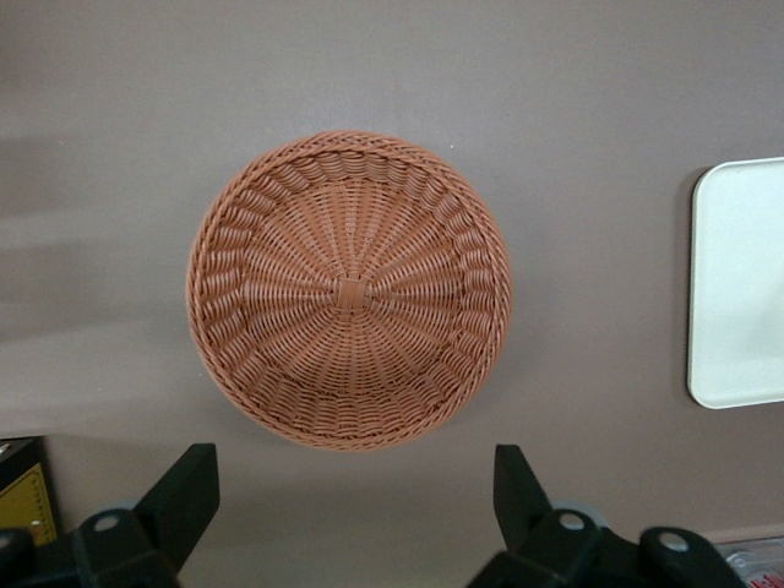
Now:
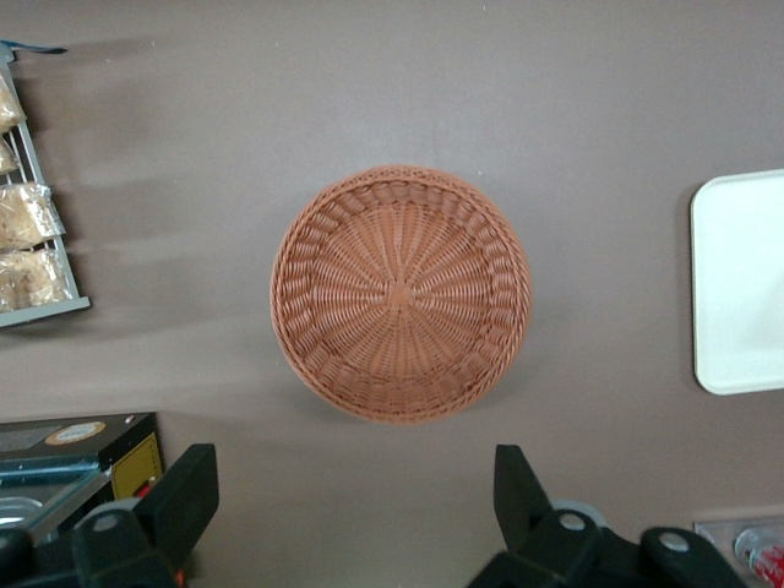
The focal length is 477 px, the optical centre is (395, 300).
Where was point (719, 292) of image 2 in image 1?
[719, 294]
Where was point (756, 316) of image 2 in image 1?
[756, 322]
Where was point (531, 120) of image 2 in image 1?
[514, 84]
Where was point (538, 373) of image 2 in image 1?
[514, 386]
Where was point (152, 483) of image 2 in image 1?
[34, 529]
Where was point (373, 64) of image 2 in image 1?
[321, 1]
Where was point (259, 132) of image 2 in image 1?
[173, 83]
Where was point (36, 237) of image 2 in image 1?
out of view
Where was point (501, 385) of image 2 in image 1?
[472, 400]
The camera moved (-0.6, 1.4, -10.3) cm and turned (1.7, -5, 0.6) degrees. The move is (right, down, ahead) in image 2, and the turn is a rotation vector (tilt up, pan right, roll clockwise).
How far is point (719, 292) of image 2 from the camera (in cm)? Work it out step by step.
Match in image 1: (719, 294)
Lens distortion: small
Corrected for the turn = (719, 294) rotated by (-1.7, 5, -0.6) degrees = (784, 304)
Disparity in x = 784 − 719 = 65 px
Pixels from centre = 784 − 395 = 389 px
Depth = (focal length × move right − pixels from centre × move ahead) ÷ disparity = (477 × (-0.6) − 389 × (-10.3)) ÷ 65 = (-286.2 − (-4006.7)) ÷ 65 = 3720.5 ÷ 65 = 57.2 cm
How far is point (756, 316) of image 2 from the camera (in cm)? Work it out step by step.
Match in image 1: (756, 322)
Lens distortion: small
Corrected for the turn = (756, 322) rotated by (-1.7, 5, -0.6) degrees = (827, 334)
Disparity in x = 827 − 756 = 71 px
Pixels from centre = 827 − 395 = 432 px
Depth = (focal length × move right − pixels from centre × move ahead) ÷ disparity = (477 × (-0.6) − 432 × (-10.3)) ÷ 71 = (-286.2 − (-4449.6)) ÷ 71 = 4163.4 ÷ 71 = 58.6 cm
